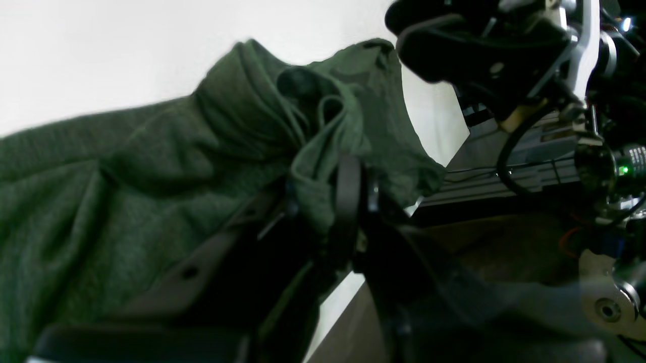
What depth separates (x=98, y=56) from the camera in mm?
134

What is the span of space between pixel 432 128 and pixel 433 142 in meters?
0.020

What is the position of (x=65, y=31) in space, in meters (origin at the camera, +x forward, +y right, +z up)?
(0.127, -0.125, 0.073)

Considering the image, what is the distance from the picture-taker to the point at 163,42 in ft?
0.515

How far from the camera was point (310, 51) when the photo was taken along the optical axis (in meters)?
0.239

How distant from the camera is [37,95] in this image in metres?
0.117

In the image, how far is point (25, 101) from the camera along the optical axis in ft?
0.374

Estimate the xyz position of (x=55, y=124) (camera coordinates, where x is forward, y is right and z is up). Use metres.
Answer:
(0.119, -0.121, 0.027)

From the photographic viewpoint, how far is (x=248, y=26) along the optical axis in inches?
7.84

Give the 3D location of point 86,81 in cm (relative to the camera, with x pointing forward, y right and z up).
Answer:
(12.9, -11.6, 4.9)

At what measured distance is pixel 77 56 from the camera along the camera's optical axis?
12.9 centimetres

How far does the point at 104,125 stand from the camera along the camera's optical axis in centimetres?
12.8

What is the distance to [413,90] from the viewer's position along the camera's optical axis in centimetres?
36.9
